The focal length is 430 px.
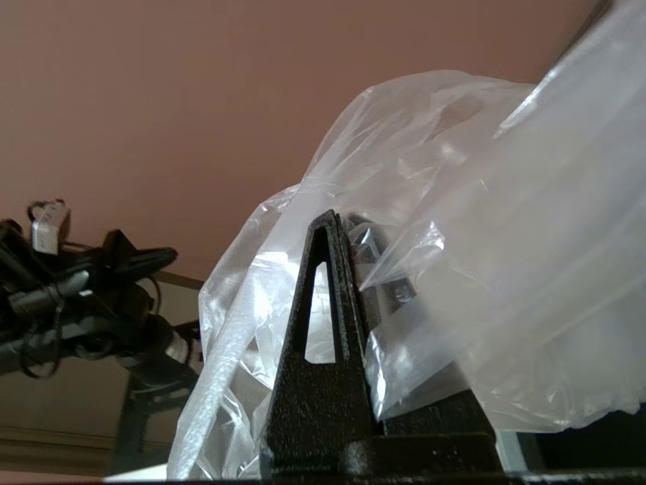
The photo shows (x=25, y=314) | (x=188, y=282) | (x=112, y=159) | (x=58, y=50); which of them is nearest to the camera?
(x=25, y=314)

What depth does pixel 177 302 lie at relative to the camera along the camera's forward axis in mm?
778

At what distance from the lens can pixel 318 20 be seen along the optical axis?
0.588m

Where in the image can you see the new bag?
(486,269)

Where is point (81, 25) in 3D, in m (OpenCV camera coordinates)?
(-0.316, -0.283, 0.556)

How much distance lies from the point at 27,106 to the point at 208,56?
26.9 cm

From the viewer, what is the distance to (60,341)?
49.4 cm

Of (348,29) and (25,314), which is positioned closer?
(25,314)

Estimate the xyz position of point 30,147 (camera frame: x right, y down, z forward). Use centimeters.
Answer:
(-44.3, -14.4, 64.1)

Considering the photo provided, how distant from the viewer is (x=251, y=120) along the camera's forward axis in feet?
2.161

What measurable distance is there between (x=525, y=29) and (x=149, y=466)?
79.3 centimetres

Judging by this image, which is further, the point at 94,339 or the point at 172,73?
the point at 172,73

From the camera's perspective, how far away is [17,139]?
0.632 m

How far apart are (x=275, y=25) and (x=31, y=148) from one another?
1.347ft

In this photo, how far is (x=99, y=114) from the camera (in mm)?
624

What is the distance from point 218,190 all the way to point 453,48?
1.396 feet

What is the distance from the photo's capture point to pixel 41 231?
42.4cm

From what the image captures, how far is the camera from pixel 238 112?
649 mm
